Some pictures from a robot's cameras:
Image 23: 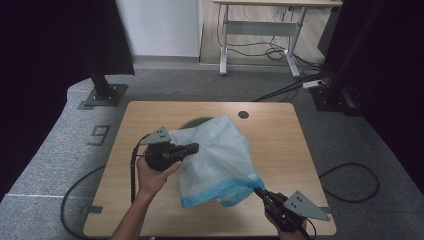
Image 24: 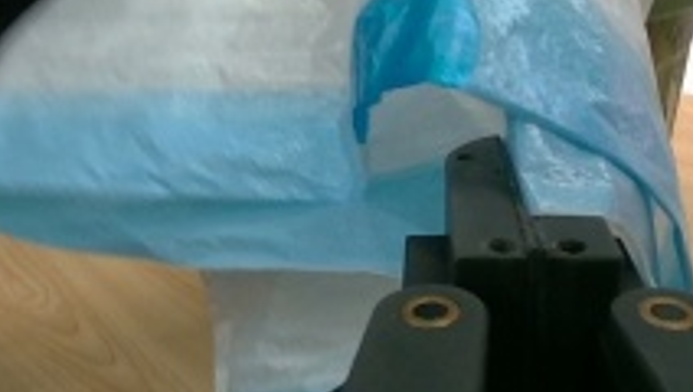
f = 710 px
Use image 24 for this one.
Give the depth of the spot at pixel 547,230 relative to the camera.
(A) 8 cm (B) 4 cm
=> (A) 8 cm
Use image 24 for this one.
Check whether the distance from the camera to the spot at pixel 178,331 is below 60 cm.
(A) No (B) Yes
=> (B) Yes
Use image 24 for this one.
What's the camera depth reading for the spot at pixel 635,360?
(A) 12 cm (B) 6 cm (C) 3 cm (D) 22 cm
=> (B) 6 cm
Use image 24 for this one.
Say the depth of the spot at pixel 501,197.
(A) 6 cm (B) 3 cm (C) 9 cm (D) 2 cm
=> (C) 9 cm
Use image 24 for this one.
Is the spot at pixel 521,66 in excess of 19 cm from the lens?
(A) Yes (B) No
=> (B) No
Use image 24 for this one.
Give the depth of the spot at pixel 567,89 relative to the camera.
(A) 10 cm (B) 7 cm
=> (A) 10 cm
